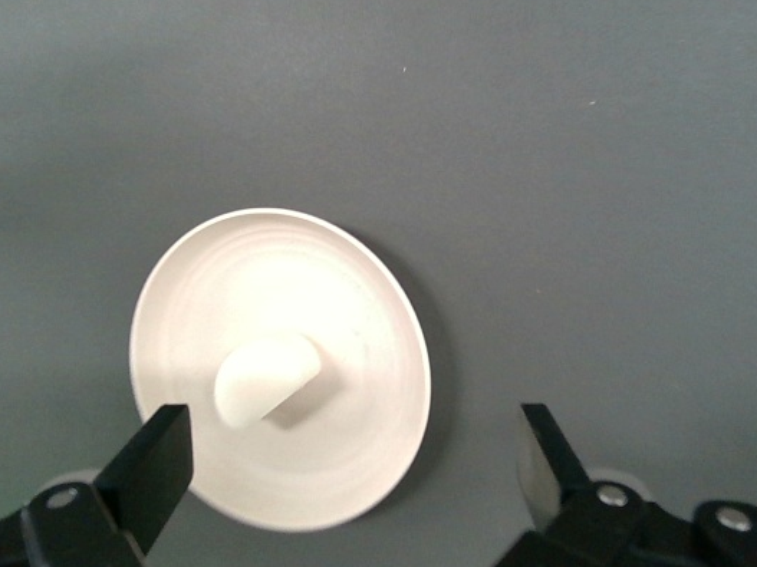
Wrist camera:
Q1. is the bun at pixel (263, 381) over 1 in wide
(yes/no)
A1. yes

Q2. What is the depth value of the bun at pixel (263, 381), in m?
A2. 0.308 m

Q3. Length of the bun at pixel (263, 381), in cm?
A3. 6.6 cm

